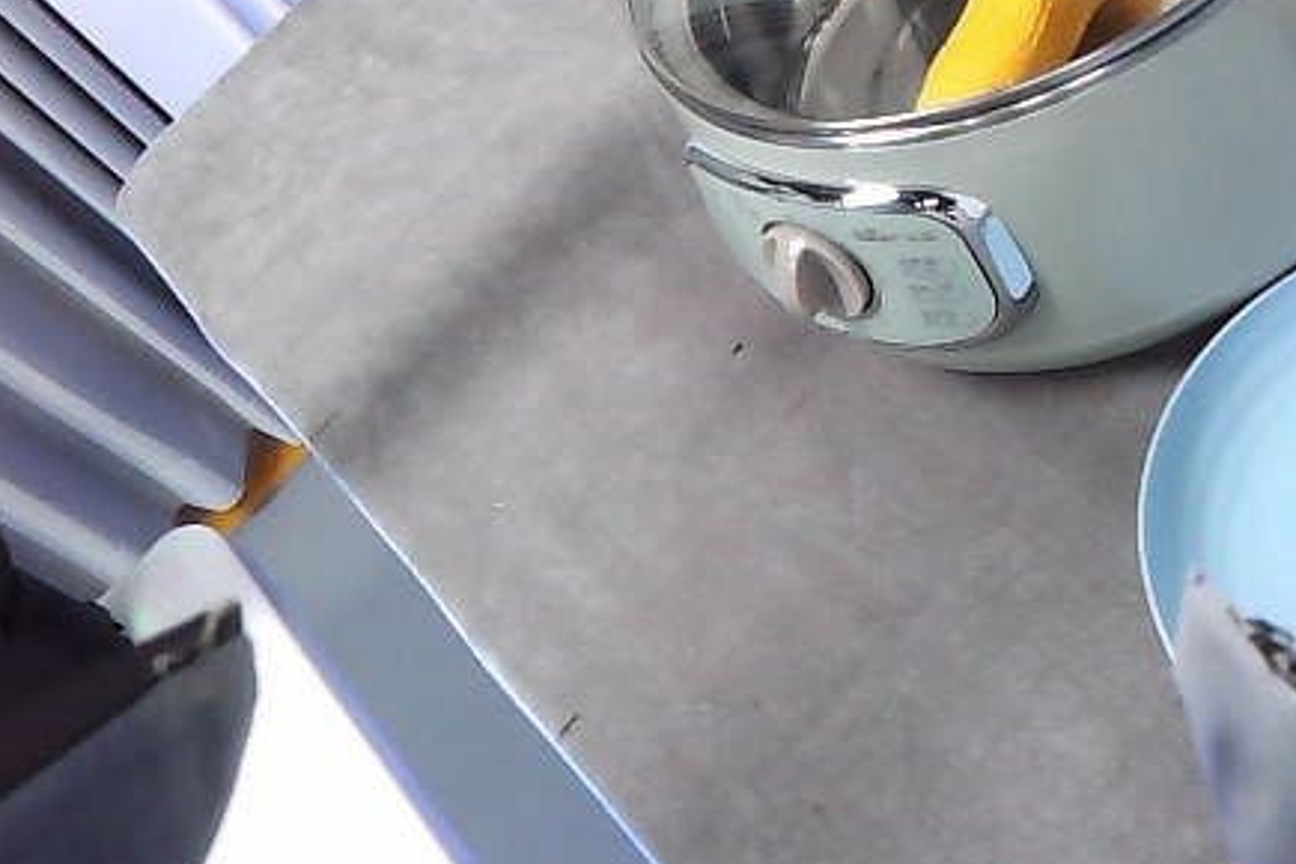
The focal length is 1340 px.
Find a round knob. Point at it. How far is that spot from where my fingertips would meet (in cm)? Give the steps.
Where the fingertips would meet: at (728, 638), depth ≈ 13.4 cm
Round knob: at (814, 278), depth ≈ 41.0 cm
Forward = object depth - fingertip depth = 41.0 - 13.4 = 27.6 cm
Right of the fingertips ≈ 2.6 cm
Down from the fingertips ≈ -5.7 cm
Total distance = √(forward² + right² + down²) = √(27.6² + 2.6² + (-5.7)²) = 28.3 cm
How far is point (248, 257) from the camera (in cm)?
71.3
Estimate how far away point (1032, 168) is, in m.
0.359
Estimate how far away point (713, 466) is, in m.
0.500
